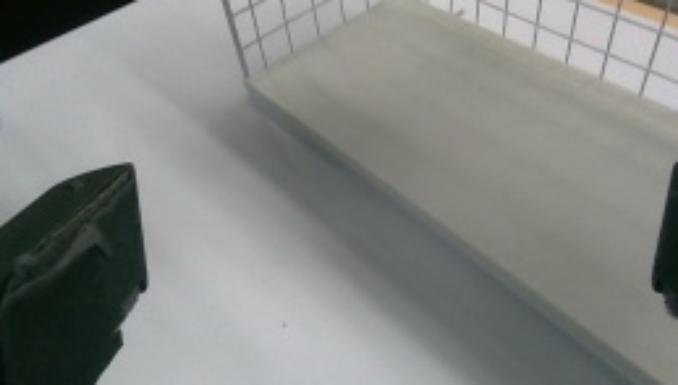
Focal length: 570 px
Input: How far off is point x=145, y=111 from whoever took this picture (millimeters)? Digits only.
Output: 410
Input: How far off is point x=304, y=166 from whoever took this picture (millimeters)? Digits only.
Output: 351
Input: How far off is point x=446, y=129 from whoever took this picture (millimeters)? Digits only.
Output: 334
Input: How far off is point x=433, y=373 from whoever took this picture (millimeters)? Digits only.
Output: 257
